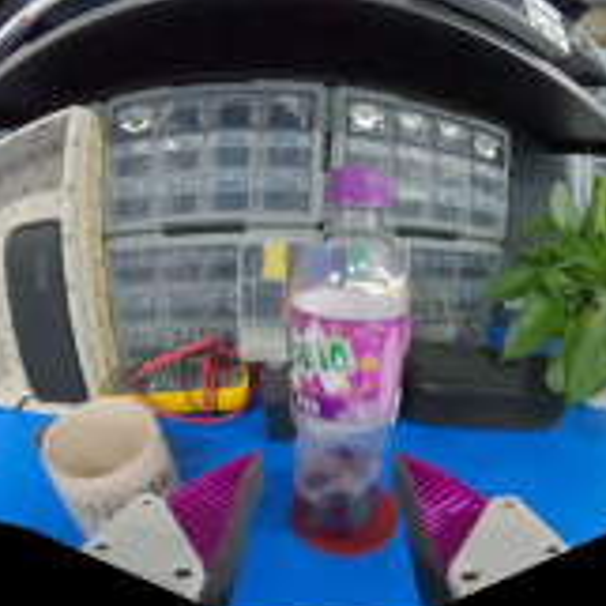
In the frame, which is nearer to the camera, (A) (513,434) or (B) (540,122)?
(A) (513,434)

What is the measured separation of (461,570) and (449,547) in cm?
1.3

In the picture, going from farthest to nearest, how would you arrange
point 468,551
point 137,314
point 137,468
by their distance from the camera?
point 137,314 → point 137,468 → point 468,551

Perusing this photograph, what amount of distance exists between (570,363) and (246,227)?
1.238ft

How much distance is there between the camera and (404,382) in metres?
0.335

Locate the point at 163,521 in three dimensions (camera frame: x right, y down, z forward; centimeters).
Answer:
(-4.5, 6.7, 7.9)

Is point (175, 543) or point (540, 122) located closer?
point (175, 543)

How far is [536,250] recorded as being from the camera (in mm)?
349

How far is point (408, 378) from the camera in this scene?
0.327m

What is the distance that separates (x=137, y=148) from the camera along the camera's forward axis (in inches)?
12.80

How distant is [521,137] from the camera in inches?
21.44

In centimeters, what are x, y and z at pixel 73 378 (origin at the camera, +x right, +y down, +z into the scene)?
(-26.8, 8.0, 30.3)

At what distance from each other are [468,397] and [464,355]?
60 millimetres

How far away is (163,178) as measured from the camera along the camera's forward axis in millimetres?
344

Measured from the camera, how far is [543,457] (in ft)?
0.821

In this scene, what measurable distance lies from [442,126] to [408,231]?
16.1cm

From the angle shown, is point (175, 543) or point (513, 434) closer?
point (175, 543)

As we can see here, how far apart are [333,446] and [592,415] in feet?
1.365

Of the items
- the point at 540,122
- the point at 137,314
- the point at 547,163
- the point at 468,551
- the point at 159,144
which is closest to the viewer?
the point at 468,551

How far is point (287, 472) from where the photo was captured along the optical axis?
10.56 inches

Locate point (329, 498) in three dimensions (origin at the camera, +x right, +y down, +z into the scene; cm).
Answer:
(1.5, 12.3, 18.2)

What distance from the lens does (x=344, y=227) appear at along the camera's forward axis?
0.146 metres

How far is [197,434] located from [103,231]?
0.265 meters
